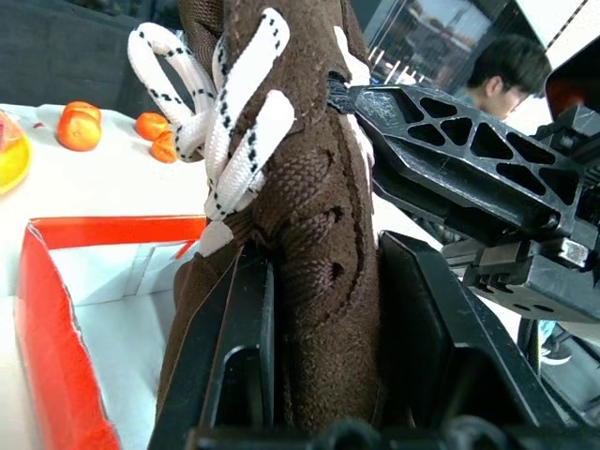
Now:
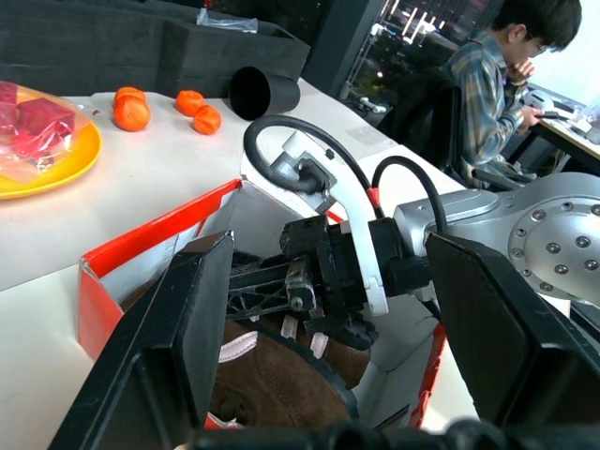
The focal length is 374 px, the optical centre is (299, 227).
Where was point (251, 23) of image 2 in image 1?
hidden
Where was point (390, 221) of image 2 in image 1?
moved
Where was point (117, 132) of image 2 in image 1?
[59, 149]
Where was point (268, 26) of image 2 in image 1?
hidden
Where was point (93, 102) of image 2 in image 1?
[38, 114]
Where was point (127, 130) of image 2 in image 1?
[71, 149]
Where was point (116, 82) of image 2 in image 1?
[71, 95]
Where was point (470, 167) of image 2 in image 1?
hidden
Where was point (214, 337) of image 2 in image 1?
on the gripper
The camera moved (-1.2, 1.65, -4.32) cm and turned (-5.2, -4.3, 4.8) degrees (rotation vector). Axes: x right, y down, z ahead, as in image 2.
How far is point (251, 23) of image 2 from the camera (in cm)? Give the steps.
In image 1: hidden, so can't triangulate
Depth ≈ 62.3 cm
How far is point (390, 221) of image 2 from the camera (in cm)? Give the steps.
In image 1: it moved, so can't triangulate
Depth ≈ 21.1 cm
